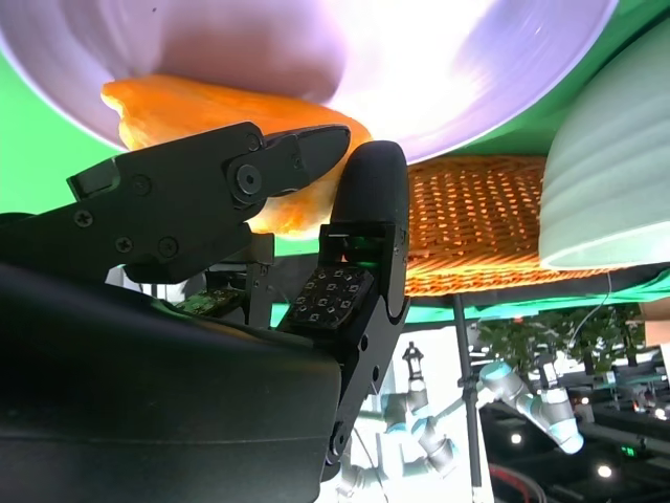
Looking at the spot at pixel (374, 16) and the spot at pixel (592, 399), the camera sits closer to the spot at pixel (374, 16).
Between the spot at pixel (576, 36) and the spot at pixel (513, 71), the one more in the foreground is the spot at pixel (576, 36).
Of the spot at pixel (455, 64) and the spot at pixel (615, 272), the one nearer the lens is the spot at pixel (455, 64).
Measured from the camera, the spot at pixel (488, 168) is 30 cm away.
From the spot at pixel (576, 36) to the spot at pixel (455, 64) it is 5 cm.
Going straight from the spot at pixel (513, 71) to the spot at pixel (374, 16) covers 6 cm.
